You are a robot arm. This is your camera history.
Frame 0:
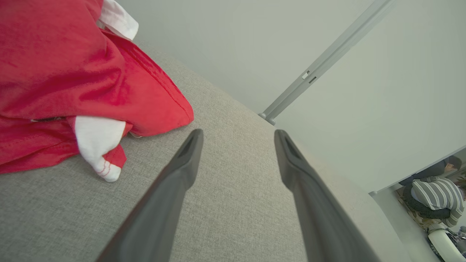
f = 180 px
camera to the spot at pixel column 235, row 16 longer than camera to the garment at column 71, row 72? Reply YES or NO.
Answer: YES
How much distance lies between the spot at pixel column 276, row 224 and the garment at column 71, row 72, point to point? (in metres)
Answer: 0.268 metres
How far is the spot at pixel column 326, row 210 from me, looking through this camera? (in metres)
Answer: 0.065 metres
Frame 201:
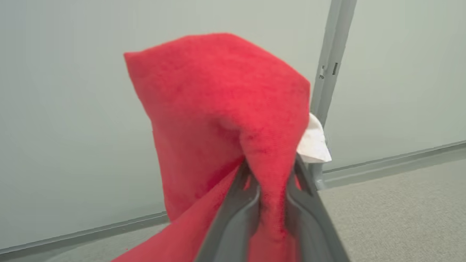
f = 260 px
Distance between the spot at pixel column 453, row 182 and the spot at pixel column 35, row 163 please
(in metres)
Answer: 0.832 metres
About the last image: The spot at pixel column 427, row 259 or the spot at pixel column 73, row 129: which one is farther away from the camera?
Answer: the spot at pixel column 73, row 129
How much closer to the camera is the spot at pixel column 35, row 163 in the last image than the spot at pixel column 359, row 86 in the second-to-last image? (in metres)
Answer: 0.099 metres
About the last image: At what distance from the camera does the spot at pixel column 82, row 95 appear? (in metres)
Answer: 0.465 metres
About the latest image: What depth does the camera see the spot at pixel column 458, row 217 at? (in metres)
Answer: 0.416 metres
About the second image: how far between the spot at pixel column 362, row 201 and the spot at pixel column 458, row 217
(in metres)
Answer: 0.183 metres
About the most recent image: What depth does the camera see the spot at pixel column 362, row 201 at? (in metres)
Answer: 0.438 metres
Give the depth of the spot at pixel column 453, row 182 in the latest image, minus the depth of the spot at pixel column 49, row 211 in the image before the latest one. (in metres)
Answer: 0.365 metres
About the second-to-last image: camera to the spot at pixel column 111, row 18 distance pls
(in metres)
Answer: 0.192 metres
